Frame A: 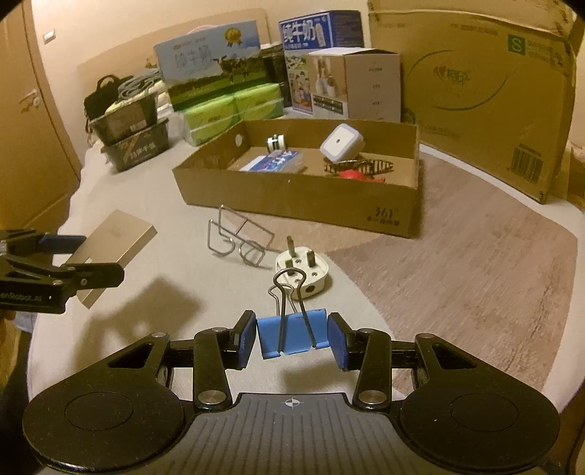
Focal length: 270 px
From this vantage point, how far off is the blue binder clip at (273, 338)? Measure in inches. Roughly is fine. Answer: Approx. 5 in
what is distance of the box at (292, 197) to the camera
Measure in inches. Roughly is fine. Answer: Approx. 12 in
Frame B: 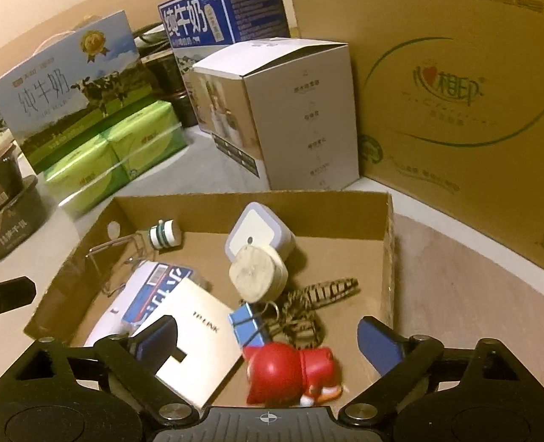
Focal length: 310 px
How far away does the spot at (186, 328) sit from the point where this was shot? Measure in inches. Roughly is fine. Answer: Approx. 10 in
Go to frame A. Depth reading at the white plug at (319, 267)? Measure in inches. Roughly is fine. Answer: Approx. 10 in
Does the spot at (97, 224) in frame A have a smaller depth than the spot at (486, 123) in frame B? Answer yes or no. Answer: No
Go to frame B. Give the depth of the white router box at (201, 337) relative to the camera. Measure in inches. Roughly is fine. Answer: Approx. 10 in
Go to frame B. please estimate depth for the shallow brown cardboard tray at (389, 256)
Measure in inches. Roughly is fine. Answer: Approx. 9 in
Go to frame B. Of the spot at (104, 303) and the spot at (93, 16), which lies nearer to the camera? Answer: The spot at (104, 303)
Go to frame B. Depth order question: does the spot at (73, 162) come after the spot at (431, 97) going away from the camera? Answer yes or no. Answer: Yes
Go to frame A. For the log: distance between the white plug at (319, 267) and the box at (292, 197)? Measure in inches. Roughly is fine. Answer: Approx. 4 in
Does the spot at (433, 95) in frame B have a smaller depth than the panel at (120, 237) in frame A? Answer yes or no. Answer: No
